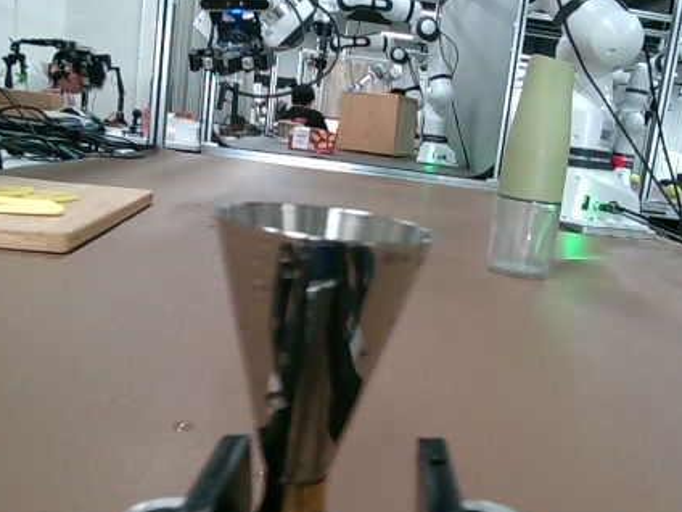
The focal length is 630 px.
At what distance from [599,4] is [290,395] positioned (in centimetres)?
105.4

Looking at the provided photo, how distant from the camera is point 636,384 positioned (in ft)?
1.262

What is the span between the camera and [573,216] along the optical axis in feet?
3.743

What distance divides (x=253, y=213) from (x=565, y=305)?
18.79 inches

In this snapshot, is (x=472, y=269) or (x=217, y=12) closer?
(x=472, y=269)

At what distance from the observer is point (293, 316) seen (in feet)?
0.385

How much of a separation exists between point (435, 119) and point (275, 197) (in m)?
2.192

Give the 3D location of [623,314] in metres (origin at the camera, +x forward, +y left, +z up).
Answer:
(0.551, -0.255, -0.053)

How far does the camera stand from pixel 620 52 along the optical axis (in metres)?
0.984

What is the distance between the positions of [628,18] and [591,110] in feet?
0.588

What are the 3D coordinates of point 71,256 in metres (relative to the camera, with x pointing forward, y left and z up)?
(0.535, 0.226, 0.000)

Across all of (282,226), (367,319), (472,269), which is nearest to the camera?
(367,319)

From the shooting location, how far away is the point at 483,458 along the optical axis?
275mm

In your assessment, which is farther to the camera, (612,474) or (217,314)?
(217,314)

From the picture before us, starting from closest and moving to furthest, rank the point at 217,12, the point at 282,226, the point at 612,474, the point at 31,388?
the point at 282,226
the point at 612,474
the point at 31,388
the point at 217,12

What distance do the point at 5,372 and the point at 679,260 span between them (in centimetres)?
90.5

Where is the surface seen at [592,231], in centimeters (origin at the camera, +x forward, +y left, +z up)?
(109.6, -45.3, 4.5)

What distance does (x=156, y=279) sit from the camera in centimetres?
49.7

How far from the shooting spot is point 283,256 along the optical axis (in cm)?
11.5

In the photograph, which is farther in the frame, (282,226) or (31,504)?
(31,504)

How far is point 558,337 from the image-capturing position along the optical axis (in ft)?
1.524

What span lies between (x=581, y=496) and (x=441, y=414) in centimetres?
8.1

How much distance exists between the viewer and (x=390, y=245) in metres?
0.116
